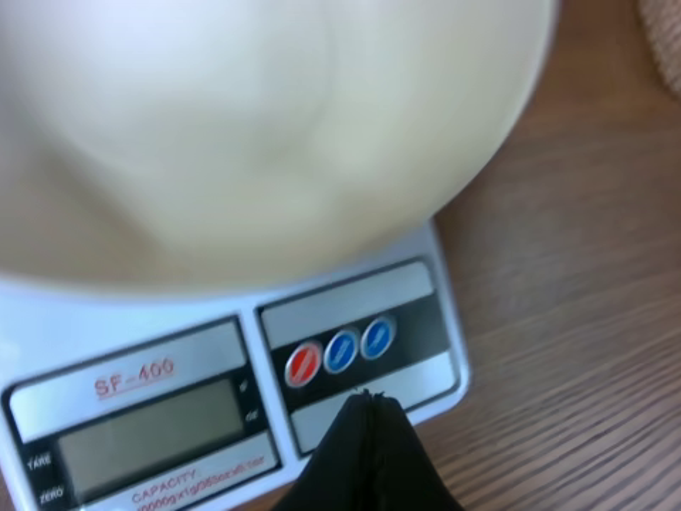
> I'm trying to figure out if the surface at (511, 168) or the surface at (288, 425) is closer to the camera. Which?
surface at (288, 425)
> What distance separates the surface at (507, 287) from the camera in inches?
8.2
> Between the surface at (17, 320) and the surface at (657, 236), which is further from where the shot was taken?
surface at (657, 236)
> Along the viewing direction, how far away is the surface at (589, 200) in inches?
8.9
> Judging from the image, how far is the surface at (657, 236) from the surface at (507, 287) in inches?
4.0
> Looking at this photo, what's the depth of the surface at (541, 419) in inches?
8.0
